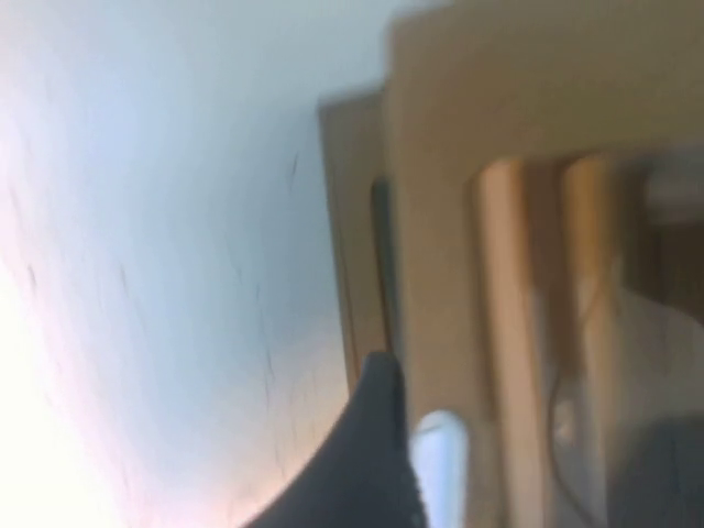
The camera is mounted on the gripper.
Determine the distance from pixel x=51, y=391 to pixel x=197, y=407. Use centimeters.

about 7.9cm

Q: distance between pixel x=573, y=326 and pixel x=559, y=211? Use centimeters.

about 3.3cm

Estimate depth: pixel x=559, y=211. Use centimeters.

about 18.3cm

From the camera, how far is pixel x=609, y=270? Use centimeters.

about 18.0cm

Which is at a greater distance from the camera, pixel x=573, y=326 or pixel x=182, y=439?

pixel x=182, y=439

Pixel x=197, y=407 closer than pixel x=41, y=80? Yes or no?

no

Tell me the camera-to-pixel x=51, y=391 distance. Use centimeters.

about 25.7cm

